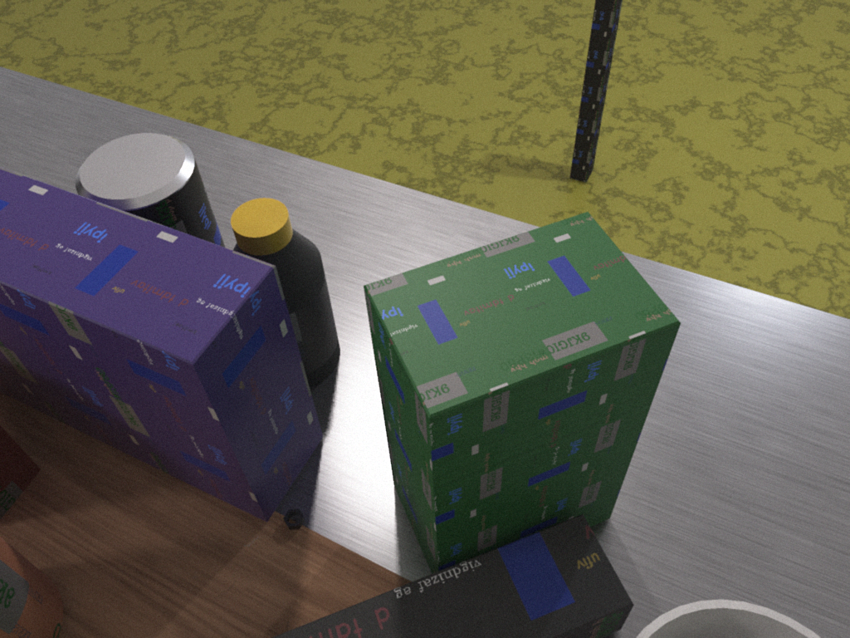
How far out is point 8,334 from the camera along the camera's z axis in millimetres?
373

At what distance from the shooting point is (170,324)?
305 millimetres

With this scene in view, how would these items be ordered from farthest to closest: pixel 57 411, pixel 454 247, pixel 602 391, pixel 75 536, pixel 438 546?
pixel 454 247 → pixel 57 411 → pixel 75 536 → pixel 438 546 → pixel 602 391

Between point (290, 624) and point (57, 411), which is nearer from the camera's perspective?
point (290, 624)

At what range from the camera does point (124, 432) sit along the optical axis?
0.41 meters

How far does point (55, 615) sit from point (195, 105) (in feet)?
6.82

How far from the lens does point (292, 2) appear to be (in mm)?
2598

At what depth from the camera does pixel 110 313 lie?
0.31m

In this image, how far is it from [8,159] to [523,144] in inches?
62.82

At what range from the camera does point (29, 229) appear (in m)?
0.34

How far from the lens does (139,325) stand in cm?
30.6

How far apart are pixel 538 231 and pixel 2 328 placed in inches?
10.58

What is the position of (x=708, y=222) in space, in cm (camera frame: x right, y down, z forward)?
(69.7, -23.8, 182.9)

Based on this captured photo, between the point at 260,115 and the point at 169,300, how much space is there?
1.99m

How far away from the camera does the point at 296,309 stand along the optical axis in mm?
408

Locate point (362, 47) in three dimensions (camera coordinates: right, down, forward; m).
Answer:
(-0.202, -0.872, 2.393)

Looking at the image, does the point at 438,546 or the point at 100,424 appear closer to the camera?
the point at 438,546
